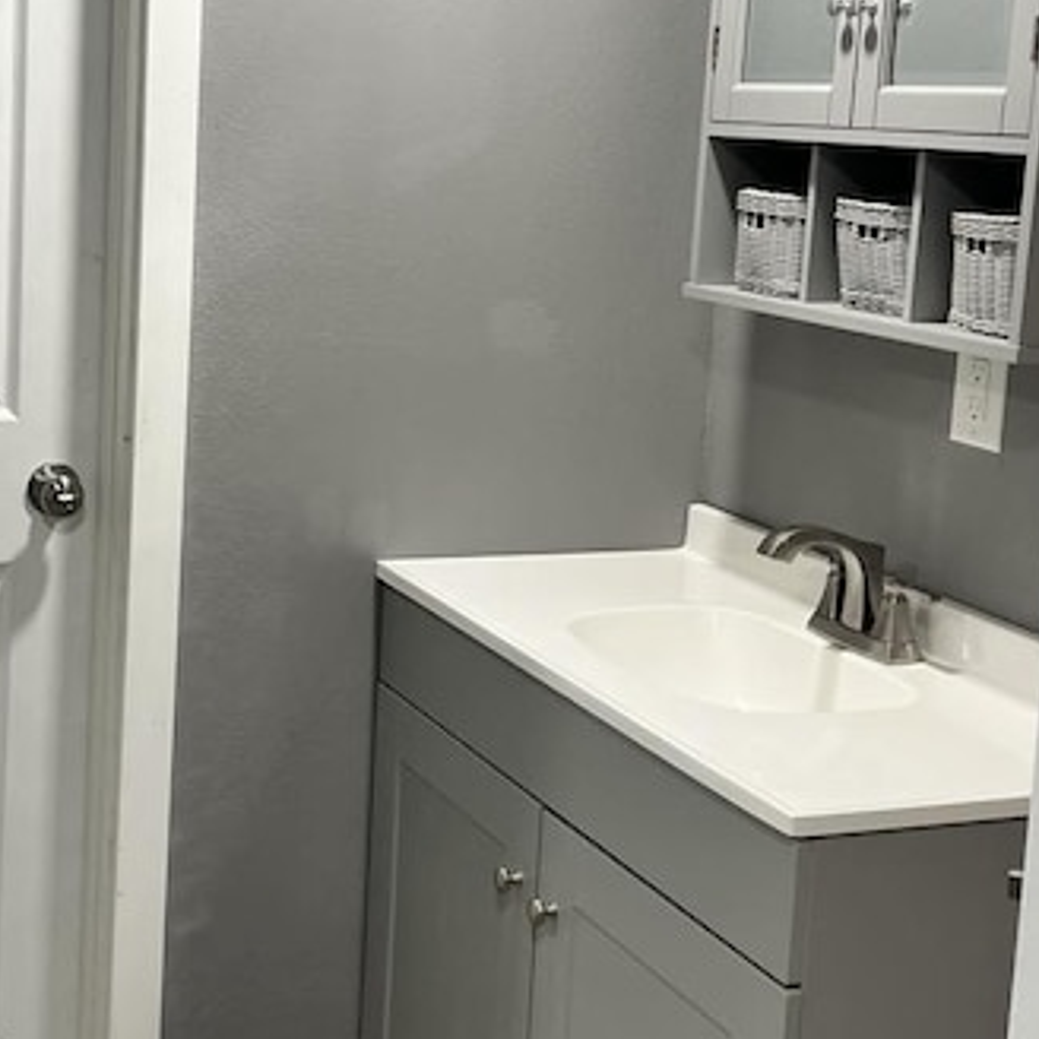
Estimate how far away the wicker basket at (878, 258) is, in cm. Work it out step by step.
Opposite edges: (874, 200), (868, 313)
True span ≈ 12.2 cm
Apparent span = √((874 - 868)² + (313 - 200)²) = 113 px
Focal length ≈ 2090 px
Depth = focal length · true span / apparent span = 2090 · 12.2 / 113 = 225.6 cm
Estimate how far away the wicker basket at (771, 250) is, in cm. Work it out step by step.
Opposite edges: (771, 188), (771, 298)
True span ≈ 12.8 cm
Apparent span = 298 - 188 = 110 px
Depth = focal length · true span / apparent span = 2090 · 12.8 / 110 = 243.2 cm
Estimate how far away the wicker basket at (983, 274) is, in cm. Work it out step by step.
Opposite edges: (987, 212), (979, 334)
True span ≈ 12.2 cm
Apparent span = √((987 - 979)² + (334 - 212)²) = 122 px
Depth = focal length · true span / apparent span = 2090 · 12.2 / 122 = 209.0 cm
